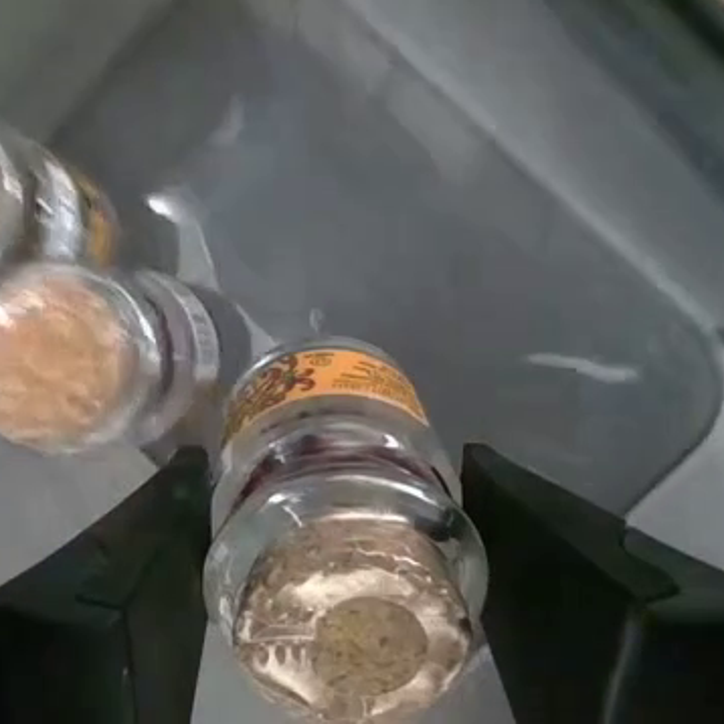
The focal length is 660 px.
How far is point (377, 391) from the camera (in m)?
0.105
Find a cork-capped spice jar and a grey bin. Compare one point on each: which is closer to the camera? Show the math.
Cork-capped spice jar: pixel (328, 433), depth ≈ 9.2 cm
Grey bin: pixel (534, 259), depth ≈ 17.0 cm
Compare the depths: 9.2 < 17.0
Closer: cork-capped spice jar
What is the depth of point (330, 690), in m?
0.078
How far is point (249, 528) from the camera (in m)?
0.081
